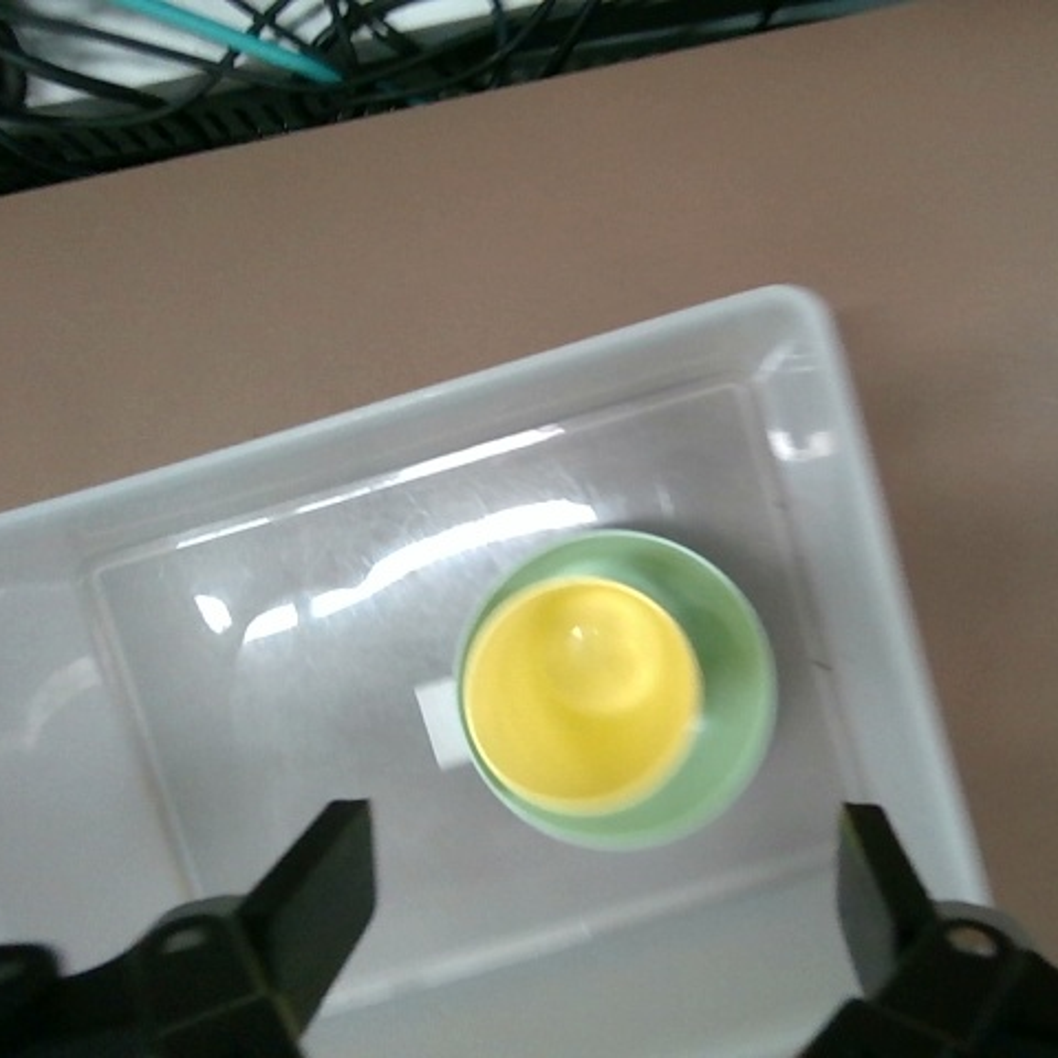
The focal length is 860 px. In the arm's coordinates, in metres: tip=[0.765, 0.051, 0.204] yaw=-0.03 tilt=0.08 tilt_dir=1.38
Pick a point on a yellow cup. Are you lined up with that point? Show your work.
Yellow cup: at (580, 677)
Going straight down, the gripper lands at: (625, 716)
Error right in the image ≈ -0.015 m
Error up in the image ≈ 0.013 m
Image right, in the arm's axes = (cos(yaw), sin(yaw)) = (cos(-0.03), sin(-0.03)) = (1.000, -0.030)
Image up, in the arm's axes = (-sin(yaw), cos(yaw)) = (0.030, 1.000)
Move = error right × image right + error up × image up = -0.015 × (1.000, -0.030) + 0.013 × (0.030, 1.000) = (-0.015, 0.013) m
New position = tip + move = (0.765, 0.051) + (-0.015, 0.013) = (0.750, 0.064) m
Length of the move = √((-0.015)² + 0.013²) = 0.01985 m
Lined up (within 0.02 m)? 0.01985 < 0.02, so yes
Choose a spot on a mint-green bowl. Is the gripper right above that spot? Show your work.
Mint-green bowl: at (719, 618)
Going straight down, the gripper lands at: (625, 716)
Error right in the image ≈ 0.035 m
Error up in the image ≈ 0.030 m
Image right, in the arm's axes = (cos(yaw), sin(yaw)) = (cos(-0.03), sin(-0.03)) = (1.000, -0.030)
Image up, in the arm's axes = (-sin(yaw), cos(yaw)) = (0.030, 1.000)
Move = error right × image right + error up × image up = 0.035 × (1.000, -0.030) + 0.030 × (0.030, 1.000) = (0.036, 0.029) m
New position = tip + move = (0.765, 0.051) + (0.036, 0.029) = (0.801, 0.080) m
Length of the move = √(0.036² + 0.029²) = 0.046 m
Lined up (within 0.02 m)? 0.046 ≥ 0.02, so no
